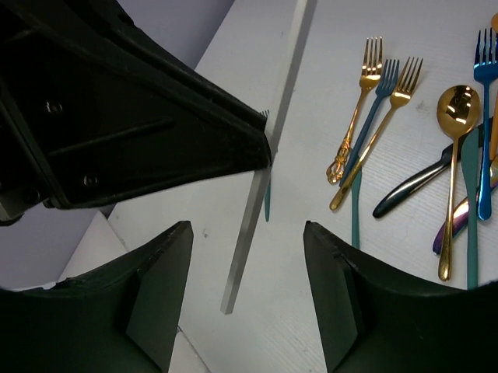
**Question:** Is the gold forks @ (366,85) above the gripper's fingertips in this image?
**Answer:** yes

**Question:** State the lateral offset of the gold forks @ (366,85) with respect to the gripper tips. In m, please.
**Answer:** right by 0.161 m

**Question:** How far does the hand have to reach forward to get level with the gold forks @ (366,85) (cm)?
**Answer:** 29.4 cm

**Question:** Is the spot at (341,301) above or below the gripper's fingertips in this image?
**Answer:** below

